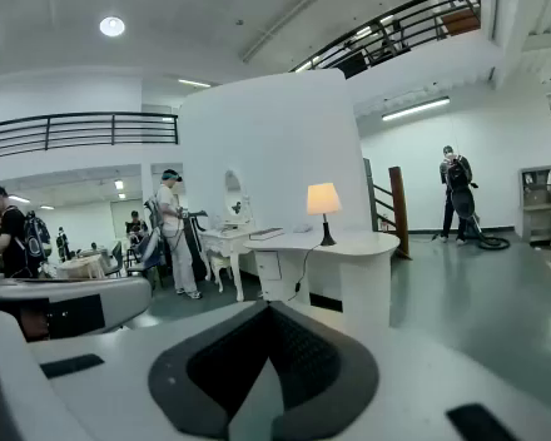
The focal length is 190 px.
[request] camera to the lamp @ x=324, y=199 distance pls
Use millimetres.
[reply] 1030 millimetres
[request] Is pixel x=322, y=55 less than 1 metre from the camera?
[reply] no
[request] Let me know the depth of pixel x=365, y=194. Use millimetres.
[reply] 1347 millimetres
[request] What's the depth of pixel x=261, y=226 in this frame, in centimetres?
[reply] 226.9 centimetres
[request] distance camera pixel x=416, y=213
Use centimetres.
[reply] 322.2 centimetres
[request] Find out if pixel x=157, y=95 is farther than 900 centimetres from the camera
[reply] no
